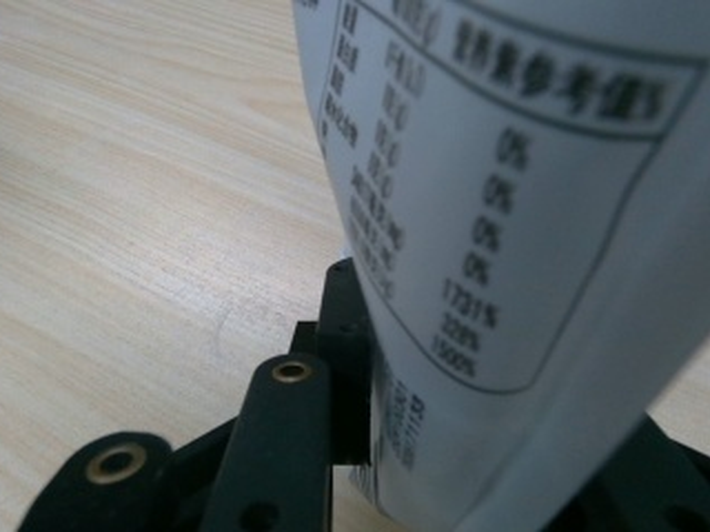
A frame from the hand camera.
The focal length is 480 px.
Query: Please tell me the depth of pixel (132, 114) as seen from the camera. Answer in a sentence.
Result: I'd estimate 9 inches.
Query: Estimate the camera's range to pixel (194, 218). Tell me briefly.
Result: 7 inches, roughly.
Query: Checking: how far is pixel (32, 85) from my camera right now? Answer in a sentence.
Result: The depth is 9 inches.
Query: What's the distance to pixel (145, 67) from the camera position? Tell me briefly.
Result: 10 inches.
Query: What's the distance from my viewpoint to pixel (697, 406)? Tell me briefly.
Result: 6 inches from the camera.
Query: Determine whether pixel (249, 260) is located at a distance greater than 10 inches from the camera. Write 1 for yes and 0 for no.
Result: 0
